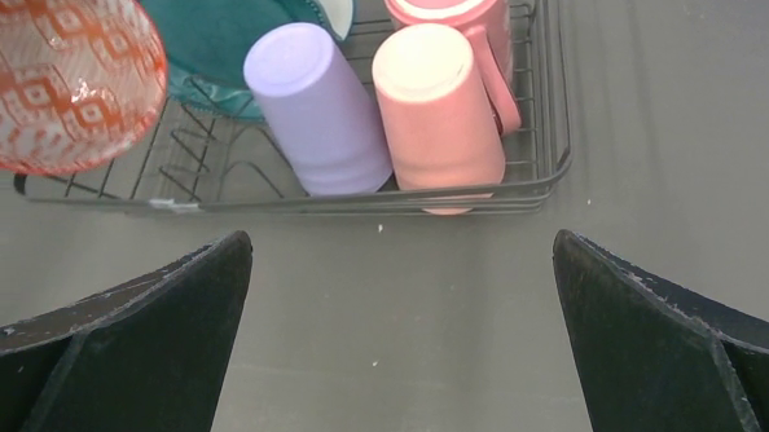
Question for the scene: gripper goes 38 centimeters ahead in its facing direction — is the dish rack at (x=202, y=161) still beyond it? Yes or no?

no

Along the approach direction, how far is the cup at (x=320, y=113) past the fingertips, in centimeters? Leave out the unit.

15.7

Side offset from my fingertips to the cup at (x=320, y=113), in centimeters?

left 5.6

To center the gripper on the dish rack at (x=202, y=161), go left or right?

left

